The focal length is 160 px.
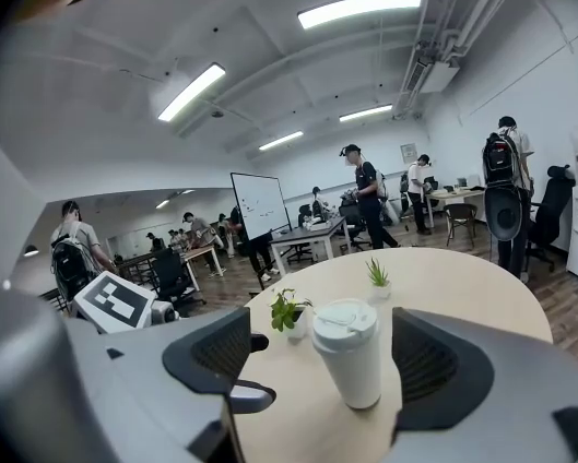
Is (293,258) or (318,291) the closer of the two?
(318,291)

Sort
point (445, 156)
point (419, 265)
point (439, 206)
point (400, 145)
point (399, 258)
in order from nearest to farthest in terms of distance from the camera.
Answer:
point (419, 265), point (399, 258), point (445, 156), point (439, 206), point (400, 145)

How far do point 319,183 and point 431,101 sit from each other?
12.486 ft

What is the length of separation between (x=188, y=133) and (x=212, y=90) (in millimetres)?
1354

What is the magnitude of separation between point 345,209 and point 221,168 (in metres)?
3.49

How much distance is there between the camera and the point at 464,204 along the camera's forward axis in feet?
5.20

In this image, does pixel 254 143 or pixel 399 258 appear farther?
pixel 254 143

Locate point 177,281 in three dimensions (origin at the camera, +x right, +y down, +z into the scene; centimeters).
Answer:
(-191.4, 83.2, 256.8)

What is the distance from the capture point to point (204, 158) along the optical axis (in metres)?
3.89

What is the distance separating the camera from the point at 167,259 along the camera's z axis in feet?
8.20

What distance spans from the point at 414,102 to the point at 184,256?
20.525 ft

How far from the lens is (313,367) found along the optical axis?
300 mm

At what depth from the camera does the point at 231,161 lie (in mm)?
4682

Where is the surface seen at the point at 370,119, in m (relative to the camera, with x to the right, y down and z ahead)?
(2.152, -3.121, 3.652)

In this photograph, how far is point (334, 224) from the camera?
6.640 feet

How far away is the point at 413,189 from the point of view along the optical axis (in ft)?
8.78

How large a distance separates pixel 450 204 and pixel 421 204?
37.54 inches

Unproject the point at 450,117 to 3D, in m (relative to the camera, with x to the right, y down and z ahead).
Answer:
(3.281, -2.461, 2.020)

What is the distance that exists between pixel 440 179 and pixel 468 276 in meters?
4.65

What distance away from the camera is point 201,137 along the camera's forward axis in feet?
11.93

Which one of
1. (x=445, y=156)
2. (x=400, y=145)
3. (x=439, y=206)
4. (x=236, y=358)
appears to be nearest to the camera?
(x=236, y=358)

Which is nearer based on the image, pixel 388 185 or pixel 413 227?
pixel 413 227

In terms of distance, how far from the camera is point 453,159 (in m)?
2.38
